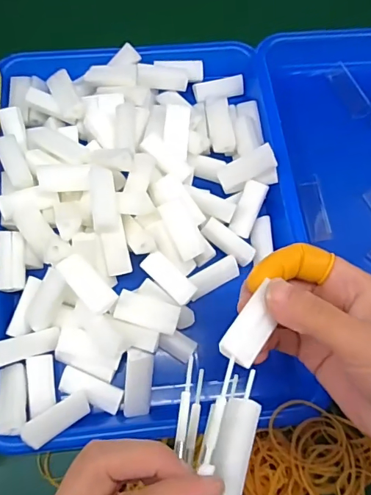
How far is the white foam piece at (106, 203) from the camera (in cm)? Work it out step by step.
Endpoints: (98, 166), (107, 232)
Real size ~ 4.9 cm
Size in pixels = sqrt((107 - 98)**2 + (232 - 166)**2) = 67 px
Focal length ~ 450 px
Depth = focal length * real size / size in pixels = 450 * 4.9 / 67 = 32.9 cm
